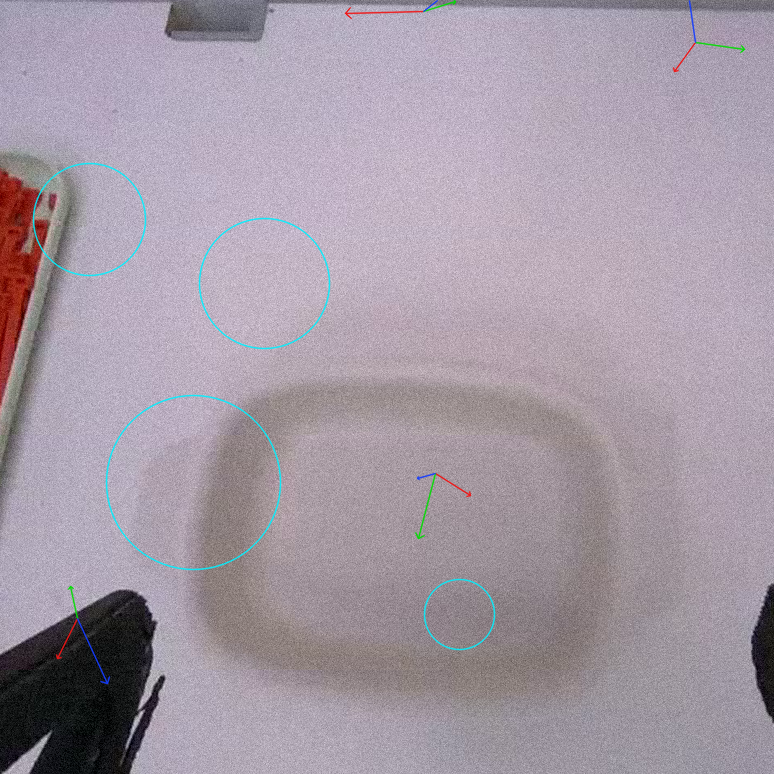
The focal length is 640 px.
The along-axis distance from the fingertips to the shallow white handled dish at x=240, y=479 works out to 18.7 cm.
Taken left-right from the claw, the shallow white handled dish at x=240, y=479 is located 10.4 cm to the left.
